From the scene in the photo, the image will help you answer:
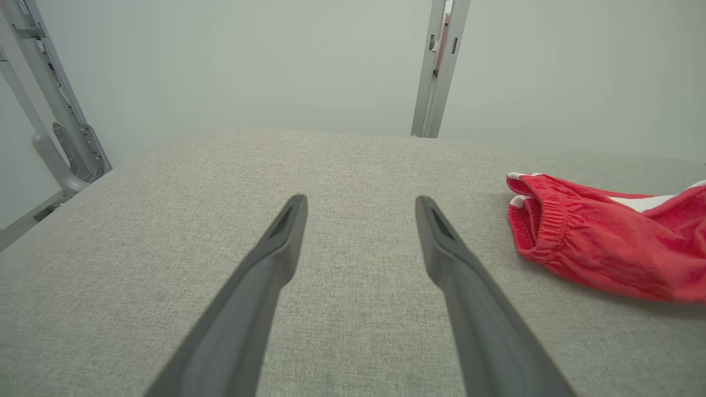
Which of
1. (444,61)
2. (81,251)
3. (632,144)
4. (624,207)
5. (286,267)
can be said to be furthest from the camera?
(632,144)

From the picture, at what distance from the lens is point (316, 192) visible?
0.303 meters

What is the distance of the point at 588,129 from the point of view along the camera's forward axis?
74.8 cm

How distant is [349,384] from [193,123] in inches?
33.01

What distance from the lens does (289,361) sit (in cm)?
16.9

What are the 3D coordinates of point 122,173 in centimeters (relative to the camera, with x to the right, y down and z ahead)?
(-30.7, -2.1, 35.0)

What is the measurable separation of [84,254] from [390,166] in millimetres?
327

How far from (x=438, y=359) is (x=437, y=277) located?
0.125 metres

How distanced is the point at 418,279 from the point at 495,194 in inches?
6.33

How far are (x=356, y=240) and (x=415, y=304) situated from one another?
74 millimetres

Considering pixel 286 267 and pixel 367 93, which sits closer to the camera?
pixel 286 267

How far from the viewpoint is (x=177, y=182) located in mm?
318

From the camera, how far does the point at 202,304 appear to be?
0.195m

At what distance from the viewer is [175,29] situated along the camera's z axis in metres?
0.648

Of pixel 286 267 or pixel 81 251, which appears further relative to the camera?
pixel 81 251

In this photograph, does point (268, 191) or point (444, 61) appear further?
point (444, 61)

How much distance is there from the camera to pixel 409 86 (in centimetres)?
71.6

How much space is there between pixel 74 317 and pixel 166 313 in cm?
6.8

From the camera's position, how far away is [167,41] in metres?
0.663

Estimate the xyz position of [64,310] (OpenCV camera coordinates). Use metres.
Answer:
(-0.214, 0.089, 0.187)

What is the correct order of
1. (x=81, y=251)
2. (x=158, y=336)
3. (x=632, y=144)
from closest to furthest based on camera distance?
1. (x=158, y=336)
2. (x=81, y=251)
3. (x=632, y=144)

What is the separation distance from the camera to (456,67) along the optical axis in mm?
674

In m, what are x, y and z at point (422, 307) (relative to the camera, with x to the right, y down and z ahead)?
(0.052, 0.087, 0.198)
